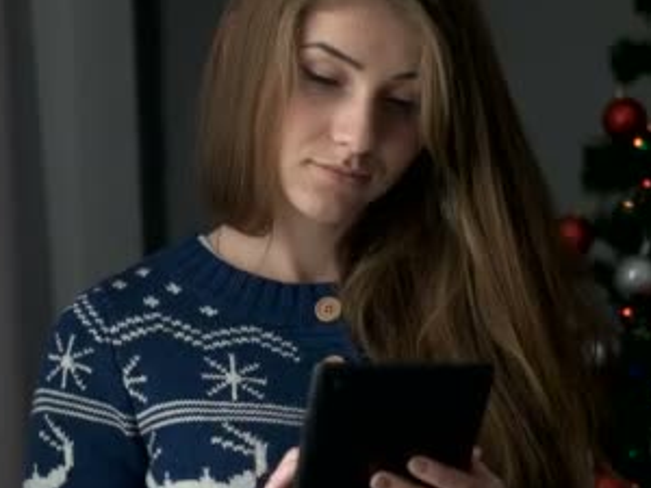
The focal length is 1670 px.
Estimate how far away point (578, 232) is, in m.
2.58
